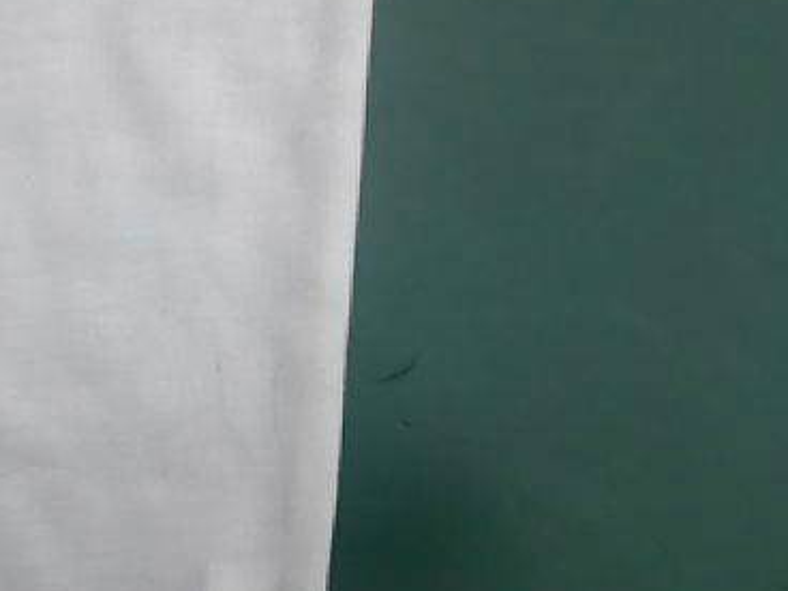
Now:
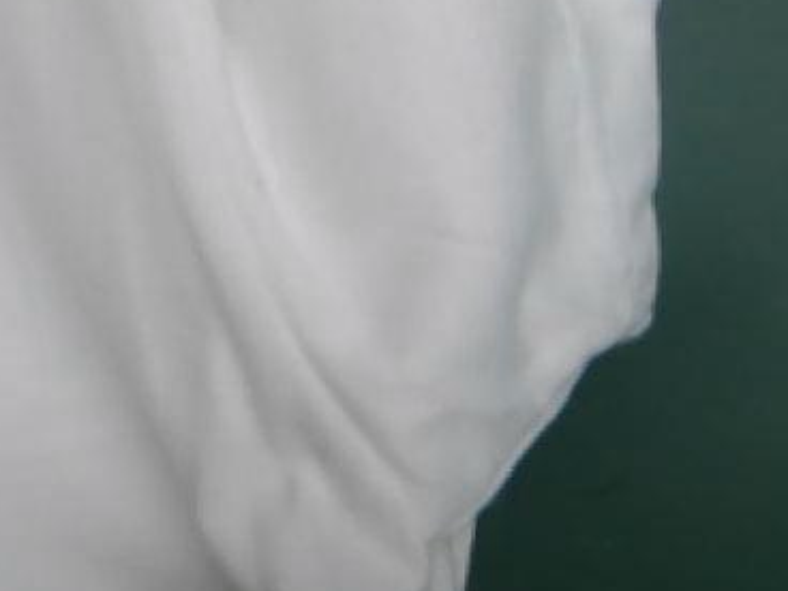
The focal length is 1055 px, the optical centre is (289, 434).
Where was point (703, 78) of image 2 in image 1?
[469, 20]
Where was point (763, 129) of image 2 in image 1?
[515, 62]
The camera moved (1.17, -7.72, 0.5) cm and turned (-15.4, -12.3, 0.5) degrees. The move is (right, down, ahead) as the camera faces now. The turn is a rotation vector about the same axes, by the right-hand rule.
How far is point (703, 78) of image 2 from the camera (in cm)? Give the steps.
Match in image 1: (469, 20)
Lens distortion: small
Corrected for the turn = (469, 20) rotated by (15.4, 12.3, -0.5) degrees = (764, -407)
Shift in y = -407 - 78 = -485 px
Pixels from centre = -407 - 434 = -841 px
Depth = (focal length · move down - pixels from centre · move ahead) / shift = (1055 · (-7.72) - (-841) · 0.5) / (-485) = (-8144.6 - (-420.5)) / (-485) = -7724.1 / (-485) = 15.9 cm
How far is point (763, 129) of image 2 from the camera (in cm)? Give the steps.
Match in image 1: (515, 62)
Lens distortion: small
Corrected for the turn = (515, 62) rotated by (15.4, 12.3, -0.5) degrees = (821, -354)
Shift in y = -354 - 129 = -483 px
Pixels from centre = -354 - 434 = -788 px
Depth = (focal length · move down - pixels from centre · move ahead) / shift = (1055 · (-7.72) - (-788) · 0.5) / (-483) = (-8144.6 - (-394)) / (-483) = -7750.6 / (-483) = 16.0 cm
